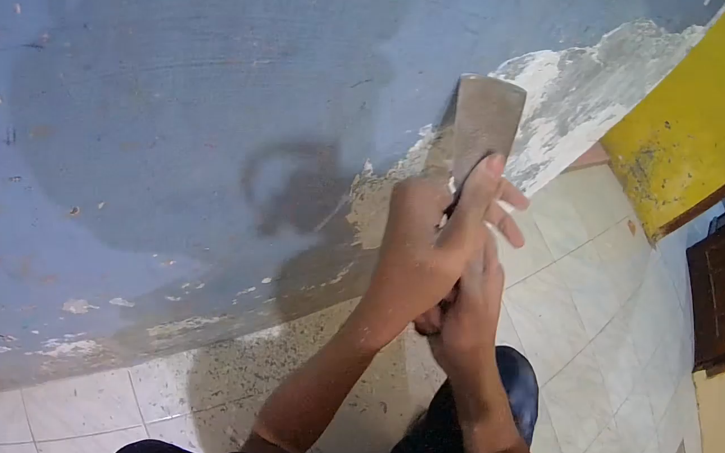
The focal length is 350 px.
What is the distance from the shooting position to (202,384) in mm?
581

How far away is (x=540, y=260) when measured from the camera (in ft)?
3.34

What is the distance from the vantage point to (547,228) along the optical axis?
112.0 centimetres

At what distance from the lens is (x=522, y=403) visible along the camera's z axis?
13.76 inches

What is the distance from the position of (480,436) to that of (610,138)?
6.445 ft

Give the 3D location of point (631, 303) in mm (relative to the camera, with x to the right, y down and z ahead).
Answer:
(1201, 332, 1169)

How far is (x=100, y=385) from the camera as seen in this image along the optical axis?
19.81 inches

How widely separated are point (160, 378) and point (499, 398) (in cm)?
62.1

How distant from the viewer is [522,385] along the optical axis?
0.36 m

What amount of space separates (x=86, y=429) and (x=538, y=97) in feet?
2.98

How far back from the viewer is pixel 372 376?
693 mm

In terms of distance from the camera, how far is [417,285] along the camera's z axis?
214mm

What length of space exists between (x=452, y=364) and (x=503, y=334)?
0.67 meters

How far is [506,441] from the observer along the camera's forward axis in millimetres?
274

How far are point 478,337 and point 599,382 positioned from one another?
1.07 meters

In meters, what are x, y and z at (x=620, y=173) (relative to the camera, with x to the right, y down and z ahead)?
(1.461, -0.306, 1.542)

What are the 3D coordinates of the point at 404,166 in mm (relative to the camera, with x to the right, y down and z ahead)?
(34, -49, 277)
